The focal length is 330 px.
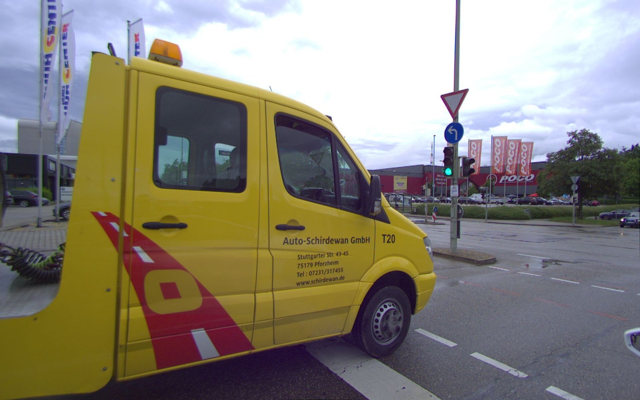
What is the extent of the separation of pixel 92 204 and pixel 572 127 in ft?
150

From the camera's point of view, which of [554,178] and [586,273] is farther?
[554,178]

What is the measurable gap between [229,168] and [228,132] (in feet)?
0.79

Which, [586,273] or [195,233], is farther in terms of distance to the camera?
[586,273]

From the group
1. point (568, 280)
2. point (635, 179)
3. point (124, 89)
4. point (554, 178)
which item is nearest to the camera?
point (124, 89)

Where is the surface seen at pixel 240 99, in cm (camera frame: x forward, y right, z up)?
(239, -60, 72)

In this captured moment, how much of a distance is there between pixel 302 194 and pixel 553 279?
6.94 m

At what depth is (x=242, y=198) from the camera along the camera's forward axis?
7.68 ft

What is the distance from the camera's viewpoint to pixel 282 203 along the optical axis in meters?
2.51

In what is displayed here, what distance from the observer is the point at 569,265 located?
8528 millimetres

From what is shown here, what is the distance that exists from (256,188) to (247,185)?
0.23 feet

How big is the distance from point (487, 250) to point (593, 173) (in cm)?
3144

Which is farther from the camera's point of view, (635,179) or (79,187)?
(635,179)

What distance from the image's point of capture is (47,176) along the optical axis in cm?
176

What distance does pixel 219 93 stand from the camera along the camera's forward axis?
2.31 m

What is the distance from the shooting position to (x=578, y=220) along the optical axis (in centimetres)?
3389

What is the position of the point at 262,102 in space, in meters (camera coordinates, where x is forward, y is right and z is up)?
(2.48, -0.45, 0.73)

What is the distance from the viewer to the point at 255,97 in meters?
2.47

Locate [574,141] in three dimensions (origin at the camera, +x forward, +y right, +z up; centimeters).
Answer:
(3594, 2763, 642)

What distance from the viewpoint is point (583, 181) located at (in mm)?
34175

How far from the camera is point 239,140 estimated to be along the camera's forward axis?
234 cm

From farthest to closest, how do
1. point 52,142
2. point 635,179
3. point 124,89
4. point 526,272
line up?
point 635,179 → point 526,272 → point 124,89 → point 52,142

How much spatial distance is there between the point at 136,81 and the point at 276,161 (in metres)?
1.02
